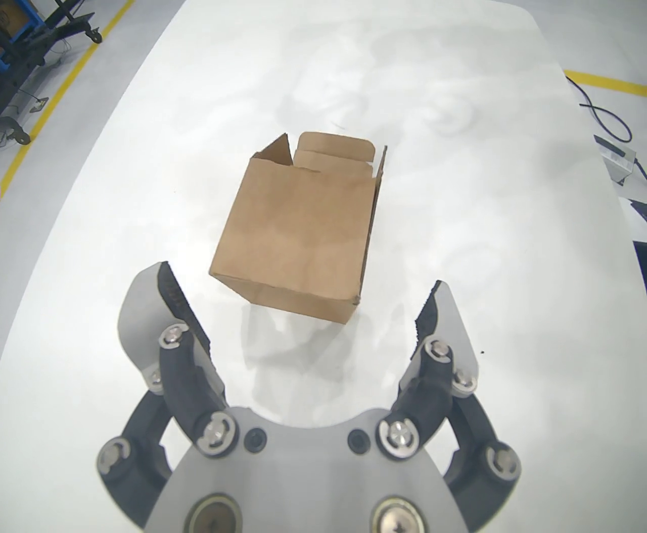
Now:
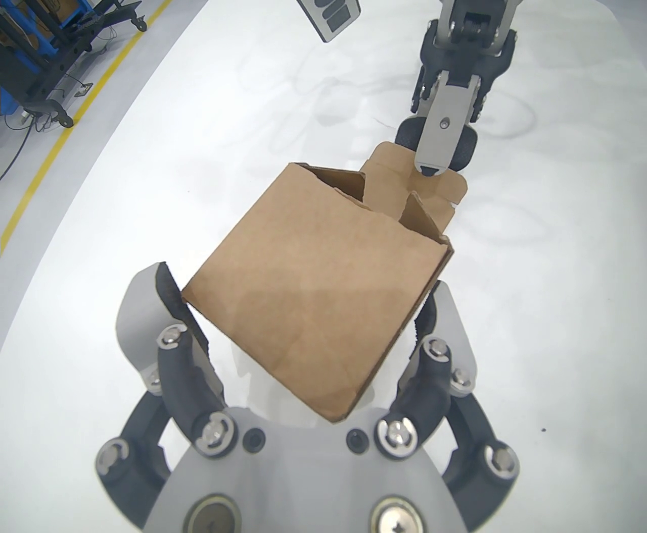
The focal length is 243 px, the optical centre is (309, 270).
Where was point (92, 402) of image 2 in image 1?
[105, 384]
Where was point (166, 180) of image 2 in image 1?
[153, 184]
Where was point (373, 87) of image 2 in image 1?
[331, 96]
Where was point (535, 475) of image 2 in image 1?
[485, 390]
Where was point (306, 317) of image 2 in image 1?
[294, 266]
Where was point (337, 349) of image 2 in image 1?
[318, 285]
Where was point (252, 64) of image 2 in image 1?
[223, 77]
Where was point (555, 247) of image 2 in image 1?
[483, 216]
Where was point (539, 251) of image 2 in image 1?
[471, 220]
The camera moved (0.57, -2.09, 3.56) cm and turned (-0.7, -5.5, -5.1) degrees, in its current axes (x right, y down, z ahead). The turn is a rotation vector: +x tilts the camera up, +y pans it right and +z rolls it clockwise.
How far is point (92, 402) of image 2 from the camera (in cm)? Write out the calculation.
Same point in image 1: (105, 384)
Lens distortion: too large to triangulate
Estimated depth ≈ 16.4 cm
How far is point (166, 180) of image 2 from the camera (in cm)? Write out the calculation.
Same point in image 1: (153, 184)
Lens distortion: small
Corrected for the turn = (153, 184) rotated by (0.7, 5.5, 5.1) degrees = (191, 173)
Parallax in x = 191 − 166 = 25 px
Pixels from centre = 191 − 309 = -118 px
Depth = (focal length × move right − pixels from centre × move ahead) ÷ parallax = (243 × 0.57 − (-118) × 3.56) ÷ 25 = (138.51 − (-420.08)) ÷ 25 = 558.59 ÷ 25 = 22.3 cm
